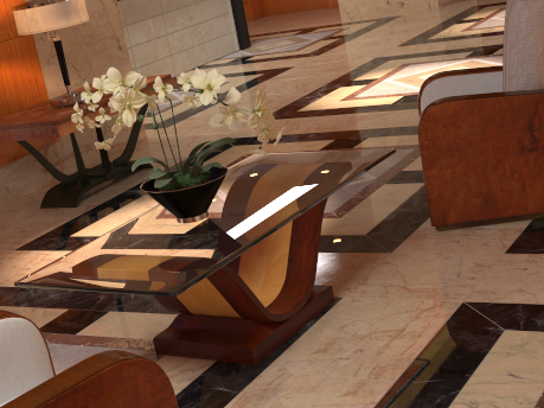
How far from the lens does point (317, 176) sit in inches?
165

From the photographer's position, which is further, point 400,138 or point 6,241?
point 400,138

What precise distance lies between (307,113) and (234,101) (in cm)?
445

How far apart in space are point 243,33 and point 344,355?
9140mm

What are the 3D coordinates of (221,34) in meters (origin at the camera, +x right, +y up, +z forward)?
(-0.60, 1.96, 12.19)

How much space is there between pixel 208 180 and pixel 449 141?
1.28m

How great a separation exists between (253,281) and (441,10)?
29.2 feet

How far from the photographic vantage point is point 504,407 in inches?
125

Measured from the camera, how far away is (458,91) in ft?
17.0

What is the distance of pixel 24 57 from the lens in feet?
23.3

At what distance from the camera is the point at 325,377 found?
3569mm

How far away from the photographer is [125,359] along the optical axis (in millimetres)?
2468

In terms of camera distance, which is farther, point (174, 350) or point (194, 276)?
point (174, 350)

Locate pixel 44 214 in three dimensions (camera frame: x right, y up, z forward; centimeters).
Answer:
(-143, -6, 651)

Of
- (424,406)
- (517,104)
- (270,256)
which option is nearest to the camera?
(424,406)

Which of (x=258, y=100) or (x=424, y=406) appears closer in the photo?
(x=424, y=406)

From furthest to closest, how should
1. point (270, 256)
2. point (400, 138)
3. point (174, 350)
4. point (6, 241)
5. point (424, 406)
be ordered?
point (400, 138), point (6, 241), point (270, 256), point (174, 350), point (424, 406)

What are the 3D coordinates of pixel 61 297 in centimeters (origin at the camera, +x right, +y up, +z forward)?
(-99, -44, 489)

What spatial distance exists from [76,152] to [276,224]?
310 centimetres

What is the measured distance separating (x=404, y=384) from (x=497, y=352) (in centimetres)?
35

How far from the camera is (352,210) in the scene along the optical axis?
5376mm

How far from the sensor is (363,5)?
13199 millimetres

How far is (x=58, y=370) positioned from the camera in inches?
159
